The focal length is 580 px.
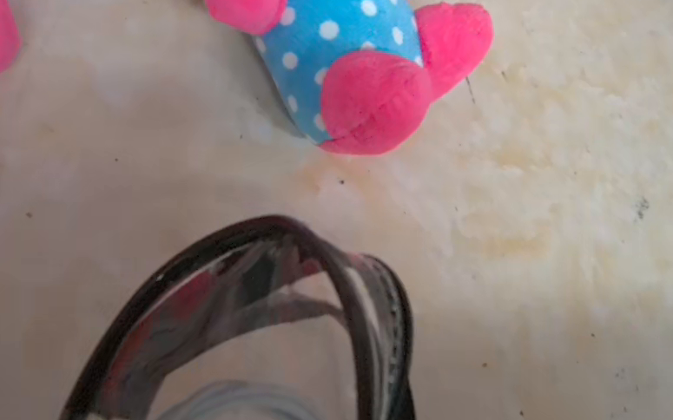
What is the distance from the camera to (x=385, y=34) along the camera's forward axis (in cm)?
25.1

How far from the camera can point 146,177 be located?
0.25 metres

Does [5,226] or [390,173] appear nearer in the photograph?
[5,226]

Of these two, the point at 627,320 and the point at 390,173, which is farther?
the point at 627,320

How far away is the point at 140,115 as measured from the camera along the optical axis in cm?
25.2

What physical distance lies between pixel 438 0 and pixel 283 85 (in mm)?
169

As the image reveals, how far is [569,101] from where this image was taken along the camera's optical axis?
0.41m

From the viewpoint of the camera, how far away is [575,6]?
460 mm

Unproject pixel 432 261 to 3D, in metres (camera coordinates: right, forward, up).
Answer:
(0.050, 0.307, -0.023)

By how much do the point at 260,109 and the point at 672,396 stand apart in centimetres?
30.0

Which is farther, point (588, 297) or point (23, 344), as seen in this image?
point (588, 297)

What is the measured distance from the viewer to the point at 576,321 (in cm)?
34.6

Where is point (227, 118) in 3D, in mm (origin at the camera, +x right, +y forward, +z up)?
(-50, 272, 41)

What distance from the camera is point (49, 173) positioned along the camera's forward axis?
22.8cm

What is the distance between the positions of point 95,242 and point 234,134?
0.07 m

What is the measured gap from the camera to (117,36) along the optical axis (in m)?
0.26

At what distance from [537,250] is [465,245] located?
0.182 feet

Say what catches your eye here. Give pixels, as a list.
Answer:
- clear black-rimmed oval case [226,324]
